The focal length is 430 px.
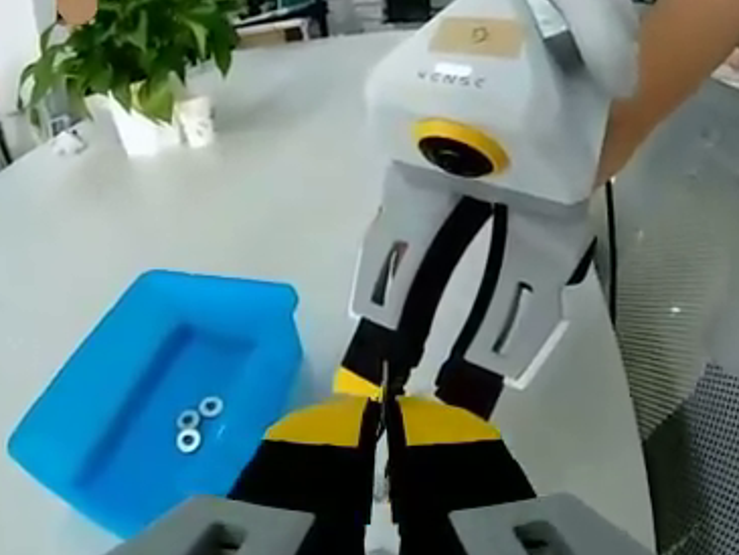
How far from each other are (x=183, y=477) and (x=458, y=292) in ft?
0.717

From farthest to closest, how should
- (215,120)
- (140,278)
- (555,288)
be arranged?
(215,120)
(140,278)
(555,288)

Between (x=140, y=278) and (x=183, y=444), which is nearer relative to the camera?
(x=183, y=444)

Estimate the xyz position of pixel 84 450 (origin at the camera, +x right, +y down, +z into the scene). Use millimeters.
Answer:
(-171, 113, 203)

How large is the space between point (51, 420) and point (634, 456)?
1.032 ft

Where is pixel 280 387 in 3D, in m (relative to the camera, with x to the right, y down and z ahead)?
(-0.051, 0.065, 0.239)

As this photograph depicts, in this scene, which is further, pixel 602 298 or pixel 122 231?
pixel 122 231

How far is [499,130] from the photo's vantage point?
0.323 ft

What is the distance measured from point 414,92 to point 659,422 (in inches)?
9.13

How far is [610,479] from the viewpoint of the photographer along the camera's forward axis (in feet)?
0.573

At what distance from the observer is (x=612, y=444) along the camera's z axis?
0.190 meters

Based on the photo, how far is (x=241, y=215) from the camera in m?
0.428

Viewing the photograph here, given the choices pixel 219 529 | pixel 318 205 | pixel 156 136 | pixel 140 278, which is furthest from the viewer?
pixel 156 136

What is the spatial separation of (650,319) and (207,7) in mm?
654

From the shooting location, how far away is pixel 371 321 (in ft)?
0.550

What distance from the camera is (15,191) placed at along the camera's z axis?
608mm

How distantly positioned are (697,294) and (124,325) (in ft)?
1.226

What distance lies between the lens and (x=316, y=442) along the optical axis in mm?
92

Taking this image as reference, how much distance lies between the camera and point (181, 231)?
415 millimetres

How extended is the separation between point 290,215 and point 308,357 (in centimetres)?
18.7

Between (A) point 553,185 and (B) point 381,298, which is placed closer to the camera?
(A) point 553,185

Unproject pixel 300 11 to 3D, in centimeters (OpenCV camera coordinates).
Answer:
(-30.1, -110.8, 153.3)

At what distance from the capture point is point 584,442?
0.640 feet
